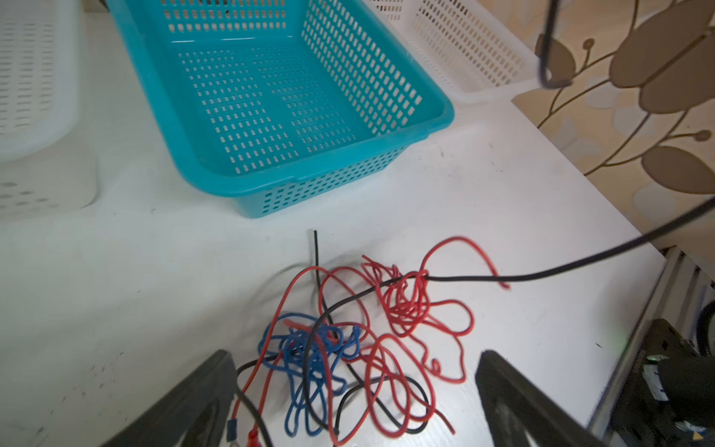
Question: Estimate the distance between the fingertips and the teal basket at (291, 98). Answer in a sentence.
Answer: The gap from the gripper tips to the teal basket is around 35 cm.

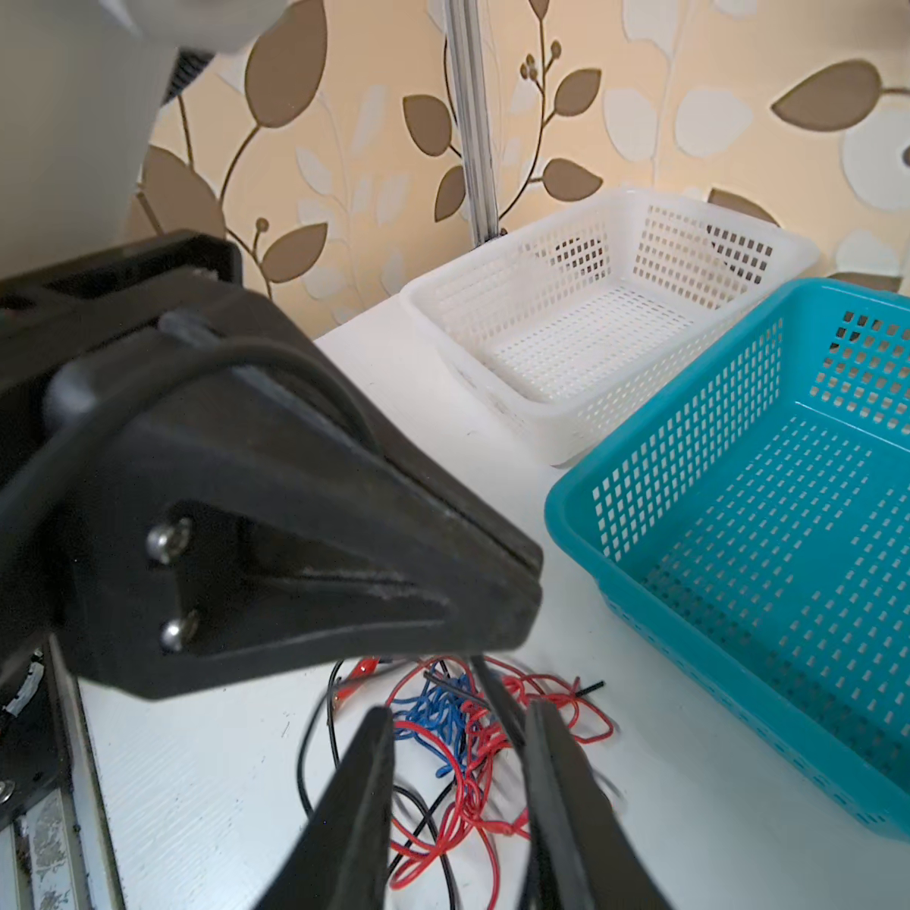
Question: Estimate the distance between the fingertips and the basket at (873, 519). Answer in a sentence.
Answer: The gap from the gripper tips to the basket at (873, 519) is around 44 cm.

